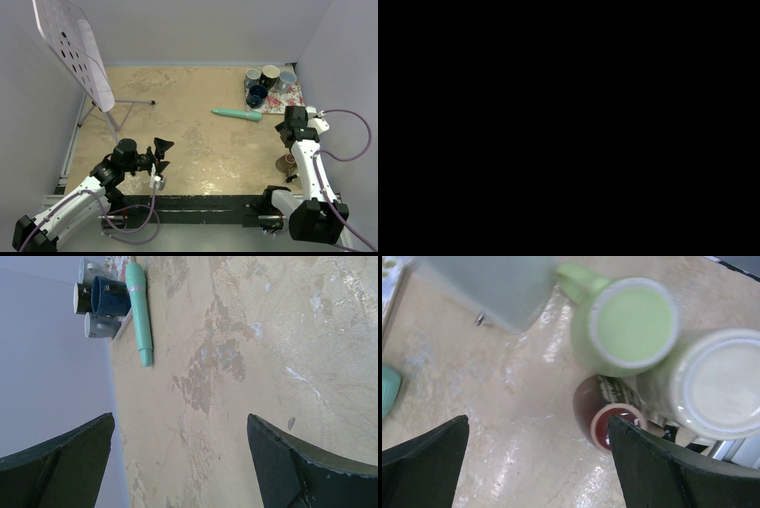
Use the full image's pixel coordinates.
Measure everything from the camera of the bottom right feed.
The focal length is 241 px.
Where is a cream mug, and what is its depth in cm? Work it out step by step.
Position in the image: (721, 383)
Edge pixels: (703, 336), (703, 436)
Size in the image = 436 - 336 = 100 px
Physical size ≈ 7.2 cm
Distance from the camera = focal length * physical size / size in the image = 241 * 7.2 / 100 = 17.4 cm
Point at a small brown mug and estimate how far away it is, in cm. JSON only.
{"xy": [599, 414], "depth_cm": 17.9}
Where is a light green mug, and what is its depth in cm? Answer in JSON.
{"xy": [627, 325], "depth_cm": 15.2}
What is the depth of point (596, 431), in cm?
18.1
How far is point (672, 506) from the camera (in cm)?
7.7
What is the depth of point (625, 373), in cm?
17.5
